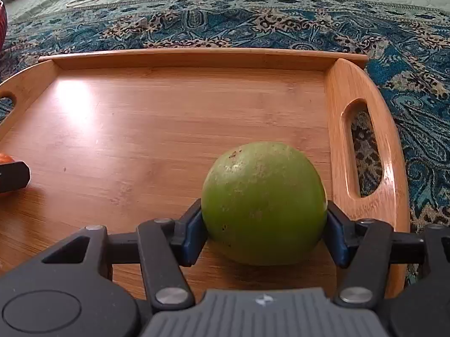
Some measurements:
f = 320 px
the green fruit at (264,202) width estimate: 4.6 centimetres
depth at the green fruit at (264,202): 10.3 centimetres
